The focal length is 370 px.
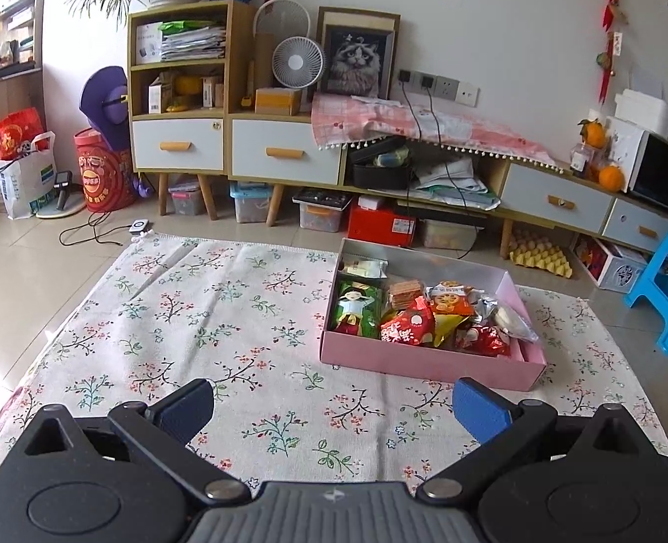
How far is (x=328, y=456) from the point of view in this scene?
28.2 centimetres

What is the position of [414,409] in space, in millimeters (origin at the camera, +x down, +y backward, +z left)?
(133, -334, -79)

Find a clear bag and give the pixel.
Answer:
(515, 323)

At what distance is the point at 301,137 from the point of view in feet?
3.573

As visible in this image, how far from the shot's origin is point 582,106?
44.28 inches

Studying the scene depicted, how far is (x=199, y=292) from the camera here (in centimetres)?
44.5

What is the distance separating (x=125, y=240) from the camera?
1.138 meters

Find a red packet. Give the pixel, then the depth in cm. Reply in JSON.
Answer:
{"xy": [408, 328], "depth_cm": 35.3}

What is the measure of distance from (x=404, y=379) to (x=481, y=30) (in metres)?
1.311

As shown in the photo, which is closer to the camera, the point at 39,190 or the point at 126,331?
the point at 126,331

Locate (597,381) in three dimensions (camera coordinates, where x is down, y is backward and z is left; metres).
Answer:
(0.138, -0.381, -0.348)

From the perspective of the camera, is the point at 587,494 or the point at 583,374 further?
the point at 583,374

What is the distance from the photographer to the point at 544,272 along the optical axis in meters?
1.232

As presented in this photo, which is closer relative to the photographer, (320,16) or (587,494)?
(587,494)

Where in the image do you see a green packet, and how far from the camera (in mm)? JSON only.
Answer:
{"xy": [354, 308], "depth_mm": 380}

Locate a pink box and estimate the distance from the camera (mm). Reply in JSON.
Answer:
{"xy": [430, 362], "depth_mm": 355}

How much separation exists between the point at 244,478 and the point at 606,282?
150.7cm

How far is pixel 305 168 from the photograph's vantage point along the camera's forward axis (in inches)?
45.15

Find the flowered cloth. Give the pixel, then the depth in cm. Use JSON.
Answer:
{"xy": [197, 315], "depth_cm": 40.8}

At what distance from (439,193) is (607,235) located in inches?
28.26

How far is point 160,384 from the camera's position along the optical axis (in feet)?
1.053

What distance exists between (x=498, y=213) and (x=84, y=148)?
5.131 feet
